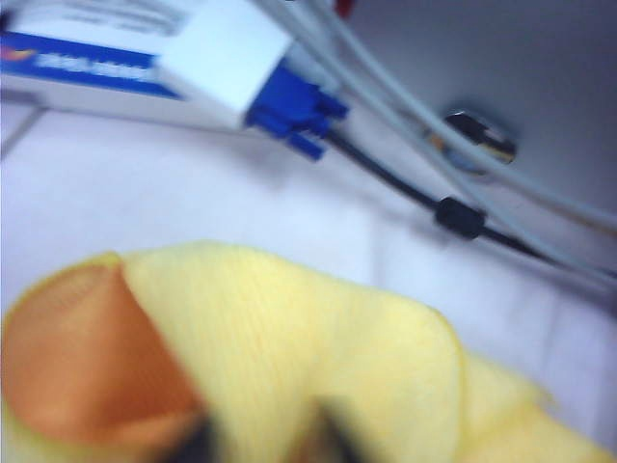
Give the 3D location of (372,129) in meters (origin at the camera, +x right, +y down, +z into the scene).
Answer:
(0.031, -0.054, 0.235)

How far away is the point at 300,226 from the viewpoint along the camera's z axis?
0.209 metres

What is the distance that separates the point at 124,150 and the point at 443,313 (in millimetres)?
168

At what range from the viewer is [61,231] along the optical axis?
0.588 ft

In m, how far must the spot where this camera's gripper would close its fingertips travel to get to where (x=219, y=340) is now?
0.041

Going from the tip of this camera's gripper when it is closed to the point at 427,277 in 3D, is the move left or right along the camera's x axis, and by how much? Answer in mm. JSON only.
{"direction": "right", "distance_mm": 66}

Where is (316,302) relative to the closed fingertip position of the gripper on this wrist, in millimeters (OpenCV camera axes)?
(10, -11, 60)

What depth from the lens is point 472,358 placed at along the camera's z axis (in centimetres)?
20.8

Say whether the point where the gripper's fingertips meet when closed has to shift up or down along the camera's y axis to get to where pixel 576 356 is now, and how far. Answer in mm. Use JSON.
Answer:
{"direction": "down", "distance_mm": 28}

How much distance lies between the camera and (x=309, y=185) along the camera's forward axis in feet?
0.714

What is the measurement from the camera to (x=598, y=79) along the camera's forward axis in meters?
0.183

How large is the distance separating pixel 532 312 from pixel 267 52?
7.25 inches

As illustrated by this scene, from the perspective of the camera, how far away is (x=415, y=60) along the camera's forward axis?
214 mm

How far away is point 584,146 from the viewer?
21.3cm

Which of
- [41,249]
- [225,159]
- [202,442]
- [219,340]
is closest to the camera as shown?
[202,442]

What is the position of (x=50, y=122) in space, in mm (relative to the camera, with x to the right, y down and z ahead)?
(-115, -47, 192)

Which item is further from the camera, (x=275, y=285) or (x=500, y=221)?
(x=500, y=221)

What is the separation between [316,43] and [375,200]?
80 millimetres

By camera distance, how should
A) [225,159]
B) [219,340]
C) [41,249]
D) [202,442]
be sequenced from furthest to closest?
[225,159]
[41,249]
[219,340]
[202,442]

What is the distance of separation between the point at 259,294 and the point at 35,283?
3.75 inches

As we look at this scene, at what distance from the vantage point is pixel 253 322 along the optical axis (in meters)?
0.136

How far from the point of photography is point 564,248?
234 mm

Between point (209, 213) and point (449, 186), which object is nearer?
point (209, 213)

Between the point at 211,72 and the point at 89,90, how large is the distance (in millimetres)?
51

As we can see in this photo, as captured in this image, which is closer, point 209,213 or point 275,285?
point 275,285

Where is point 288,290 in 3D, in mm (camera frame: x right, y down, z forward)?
(-9, 21, 150)

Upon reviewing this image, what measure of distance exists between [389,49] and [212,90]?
9.2 centimetres
